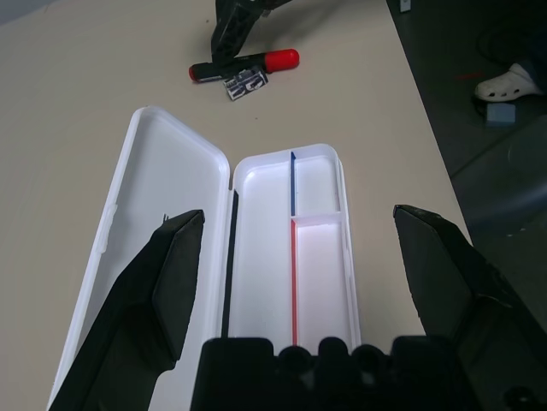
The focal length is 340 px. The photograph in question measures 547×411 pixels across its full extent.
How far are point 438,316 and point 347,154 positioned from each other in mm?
197

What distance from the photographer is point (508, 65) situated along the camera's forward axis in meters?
1.175

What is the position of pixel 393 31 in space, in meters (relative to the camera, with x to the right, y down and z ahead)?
(0.117, -0.173, 0.326)

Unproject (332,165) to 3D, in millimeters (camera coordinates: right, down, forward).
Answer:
(45, -33, 265)

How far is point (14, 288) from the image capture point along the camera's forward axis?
295 millimetres

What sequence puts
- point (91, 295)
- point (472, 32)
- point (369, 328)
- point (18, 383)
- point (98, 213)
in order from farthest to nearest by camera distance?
point (472, 32) → point (98, 213) → point (18, 383) → point (369, 328) → point (91, 295)

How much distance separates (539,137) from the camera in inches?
13.58

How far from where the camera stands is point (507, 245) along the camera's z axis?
0.916m

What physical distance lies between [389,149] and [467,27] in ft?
4.614

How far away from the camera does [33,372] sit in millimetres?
247

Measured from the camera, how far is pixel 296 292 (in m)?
0.221

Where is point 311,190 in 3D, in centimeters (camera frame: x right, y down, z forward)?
(2.9, -1.3, 25.9)

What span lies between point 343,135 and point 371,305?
0.459 ft

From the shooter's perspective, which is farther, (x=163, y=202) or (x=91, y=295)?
(x=163, y=202)

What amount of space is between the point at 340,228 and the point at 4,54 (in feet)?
2.232

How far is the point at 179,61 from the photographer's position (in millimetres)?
407

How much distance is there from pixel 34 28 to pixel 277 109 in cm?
57.3

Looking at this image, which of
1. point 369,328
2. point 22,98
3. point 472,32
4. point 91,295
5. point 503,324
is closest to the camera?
point 503,324

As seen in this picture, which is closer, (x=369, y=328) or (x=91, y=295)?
(x=91, y=295)

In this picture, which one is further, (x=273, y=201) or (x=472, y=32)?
(x=472, y=32)

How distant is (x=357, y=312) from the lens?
0.669 ft

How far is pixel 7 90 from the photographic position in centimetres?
50.3

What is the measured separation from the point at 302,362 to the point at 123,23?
591 mm
